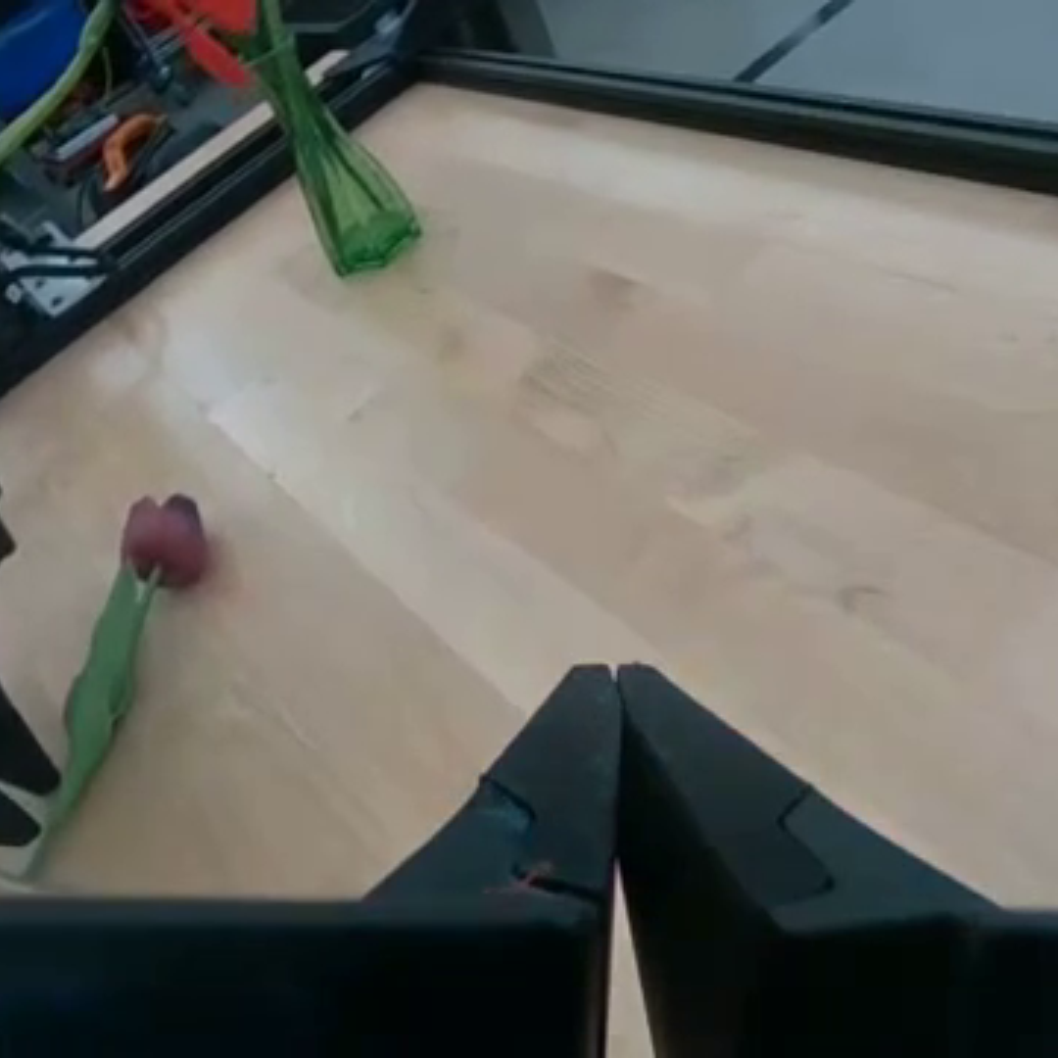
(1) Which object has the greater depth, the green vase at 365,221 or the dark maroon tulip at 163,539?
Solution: I think the green vase.
